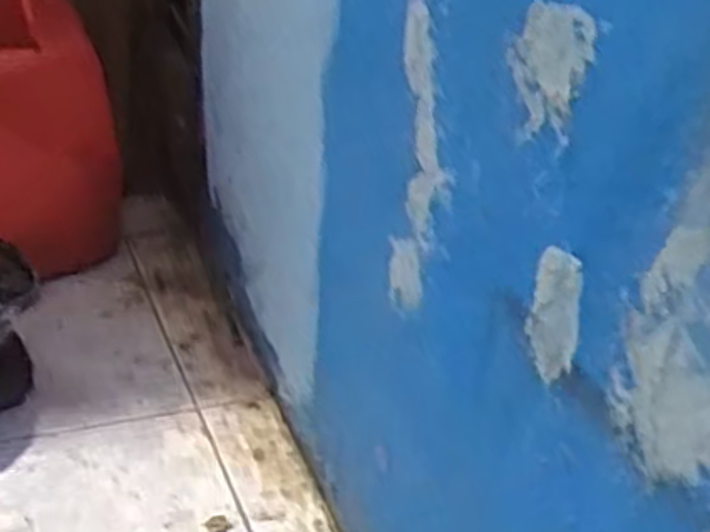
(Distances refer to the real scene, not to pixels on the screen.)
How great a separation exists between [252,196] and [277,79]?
17.1cm

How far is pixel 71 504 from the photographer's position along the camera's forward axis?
1081 mm

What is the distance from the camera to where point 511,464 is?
0.729 metres

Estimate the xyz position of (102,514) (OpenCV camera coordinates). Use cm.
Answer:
(-24.7, 24.3, 108.6)

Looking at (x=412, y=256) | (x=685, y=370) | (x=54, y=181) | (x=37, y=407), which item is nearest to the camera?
(x=685, y=370)

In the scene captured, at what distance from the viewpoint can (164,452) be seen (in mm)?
1165

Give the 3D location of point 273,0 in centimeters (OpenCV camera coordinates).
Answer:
(-9.4, -30.7, 126.2)

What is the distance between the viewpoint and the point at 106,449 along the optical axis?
3.838ft

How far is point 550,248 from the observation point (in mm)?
642

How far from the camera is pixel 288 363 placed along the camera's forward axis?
125.1cm

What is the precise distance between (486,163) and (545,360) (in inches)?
5.43

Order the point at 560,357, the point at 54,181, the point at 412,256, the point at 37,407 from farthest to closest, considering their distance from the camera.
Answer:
the point at 54,181 → the point at 37,407 → the point at 412,256 → the point at 560,357

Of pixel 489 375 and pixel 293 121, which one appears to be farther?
pixel 293 121

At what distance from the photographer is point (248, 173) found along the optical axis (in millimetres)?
1397

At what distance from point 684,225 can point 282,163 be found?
0.846 metres

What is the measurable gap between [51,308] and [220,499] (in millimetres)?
497

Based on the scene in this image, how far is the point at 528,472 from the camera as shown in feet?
2.293

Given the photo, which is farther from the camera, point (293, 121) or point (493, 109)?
point (293, 121)

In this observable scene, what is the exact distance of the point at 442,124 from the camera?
30.31 inches

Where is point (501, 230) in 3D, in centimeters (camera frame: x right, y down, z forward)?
(9.3, -2.3, 70.0)

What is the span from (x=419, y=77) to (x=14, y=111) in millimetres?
688

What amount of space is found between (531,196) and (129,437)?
67.8 centimetres
